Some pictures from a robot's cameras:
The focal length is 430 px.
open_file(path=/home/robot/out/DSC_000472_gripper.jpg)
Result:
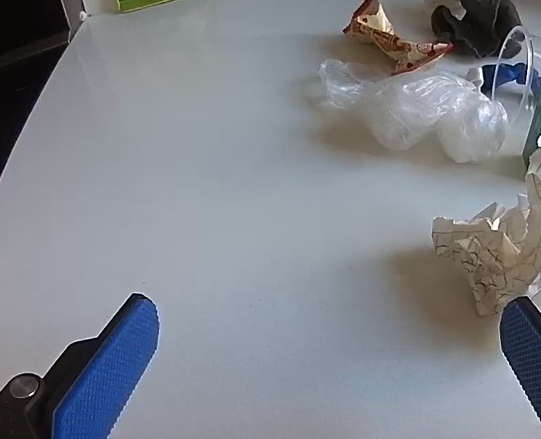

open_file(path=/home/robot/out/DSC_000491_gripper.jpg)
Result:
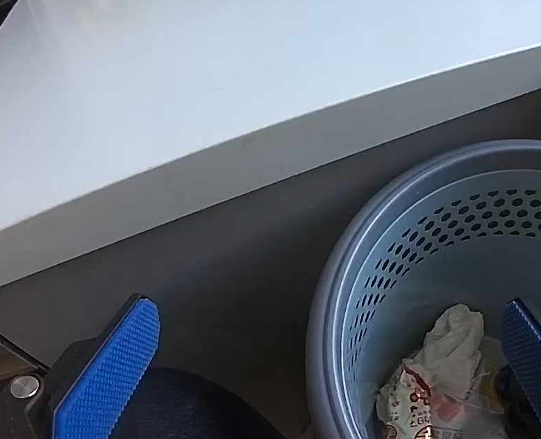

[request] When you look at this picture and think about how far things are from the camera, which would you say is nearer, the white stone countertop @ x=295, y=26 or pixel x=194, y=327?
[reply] white stone countertop @ x=295, y=26
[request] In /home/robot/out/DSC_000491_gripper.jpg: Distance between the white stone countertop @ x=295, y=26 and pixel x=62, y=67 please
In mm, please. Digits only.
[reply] 171
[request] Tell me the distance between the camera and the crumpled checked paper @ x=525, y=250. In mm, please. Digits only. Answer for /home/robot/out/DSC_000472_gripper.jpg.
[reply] 138
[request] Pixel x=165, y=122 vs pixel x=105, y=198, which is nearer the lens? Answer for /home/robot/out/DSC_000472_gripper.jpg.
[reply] pixel x=105, y=198
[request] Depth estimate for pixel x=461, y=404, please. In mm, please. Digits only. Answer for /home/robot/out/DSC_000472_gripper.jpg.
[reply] 144
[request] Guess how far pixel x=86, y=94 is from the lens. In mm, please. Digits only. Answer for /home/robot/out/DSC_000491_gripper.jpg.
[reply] 235
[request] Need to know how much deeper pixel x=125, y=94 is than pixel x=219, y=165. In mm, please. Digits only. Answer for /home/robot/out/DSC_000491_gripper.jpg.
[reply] 31
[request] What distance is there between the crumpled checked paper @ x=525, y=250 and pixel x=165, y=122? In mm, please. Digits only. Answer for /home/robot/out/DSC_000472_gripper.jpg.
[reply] 243
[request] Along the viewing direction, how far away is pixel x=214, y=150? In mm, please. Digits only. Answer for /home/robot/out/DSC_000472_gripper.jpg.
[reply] 263
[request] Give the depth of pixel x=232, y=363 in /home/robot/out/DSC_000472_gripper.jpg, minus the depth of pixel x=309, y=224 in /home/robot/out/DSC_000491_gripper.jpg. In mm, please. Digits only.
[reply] -86
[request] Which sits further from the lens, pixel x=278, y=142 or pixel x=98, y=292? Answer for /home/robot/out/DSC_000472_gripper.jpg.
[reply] pixel x=278, y=142
